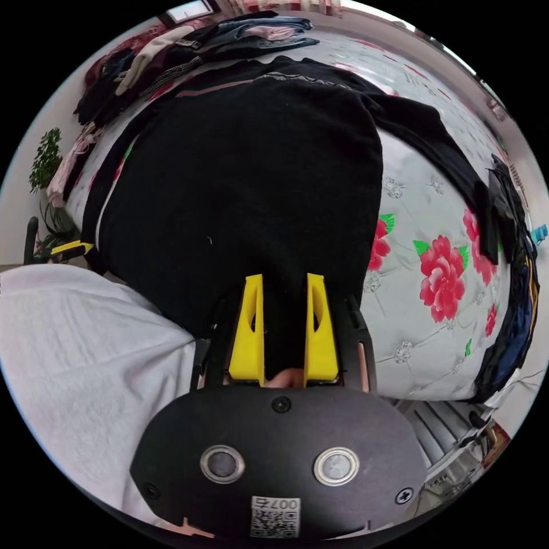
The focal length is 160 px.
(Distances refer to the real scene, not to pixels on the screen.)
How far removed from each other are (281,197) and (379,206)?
0.116 meters

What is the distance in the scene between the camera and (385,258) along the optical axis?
0.156 m

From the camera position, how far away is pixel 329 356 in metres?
0.063

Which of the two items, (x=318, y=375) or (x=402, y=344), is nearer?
(x=318, y=375)

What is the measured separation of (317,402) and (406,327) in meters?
0.182

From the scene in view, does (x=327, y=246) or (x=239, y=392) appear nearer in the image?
(x=239, y=392)

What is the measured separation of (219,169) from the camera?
163 millimetres

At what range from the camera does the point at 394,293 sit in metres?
0.154

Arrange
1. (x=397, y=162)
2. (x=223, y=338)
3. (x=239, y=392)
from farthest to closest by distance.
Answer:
(x=397, y=162), (x=223, y=338), (x=239, y=392)

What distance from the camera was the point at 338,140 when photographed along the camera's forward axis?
0.145m

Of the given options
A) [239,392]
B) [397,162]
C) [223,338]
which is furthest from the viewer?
[397,162]

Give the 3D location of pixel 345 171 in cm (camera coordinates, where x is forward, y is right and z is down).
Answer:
(15.1, 8.1, -12.4)

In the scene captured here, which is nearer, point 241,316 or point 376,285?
point 241,316

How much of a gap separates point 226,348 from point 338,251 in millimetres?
140

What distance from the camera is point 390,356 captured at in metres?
0.151

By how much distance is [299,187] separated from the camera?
158mm

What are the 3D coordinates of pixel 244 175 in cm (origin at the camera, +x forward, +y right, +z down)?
(16.2, -3.6, -12.1)

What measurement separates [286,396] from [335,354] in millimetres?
30

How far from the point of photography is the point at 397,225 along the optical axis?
15.3cm

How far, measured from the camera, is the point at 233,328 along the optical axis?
7.7cm

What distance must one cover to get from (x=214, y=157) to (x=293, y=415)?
9.83 inches

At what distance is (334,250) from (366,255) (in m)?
0.037

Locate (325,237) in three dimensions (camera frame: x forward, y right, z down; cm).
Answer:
(15.9, 5.2, -4.3)
